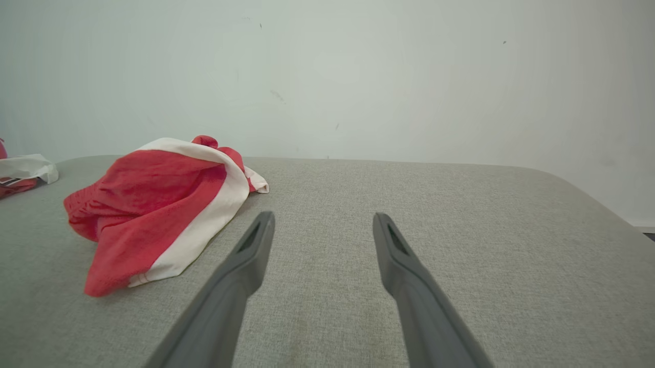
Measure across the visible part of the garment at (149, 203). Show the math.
Physical span ≈ 10.5 cm
Opposite edges: (117, 159), (193, 261)
Span in the image = √((193 - 117)² + (261 - 159)²) = 127 px
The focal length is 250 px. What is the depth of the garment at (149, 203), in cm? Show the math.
Distance = focal length × physical span / span in the image = 250 × 10.5 / 127 = 20.7 cm
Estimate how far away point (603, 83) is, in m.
0.540
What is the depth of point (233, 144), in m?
0.752
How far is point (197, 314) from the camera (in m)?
0.061
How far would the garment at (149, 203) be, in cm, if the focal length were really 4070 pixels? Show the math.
Distance = focal length × physical span / span in the image = 4070 × 10.5 / 127 = 336.5 cm
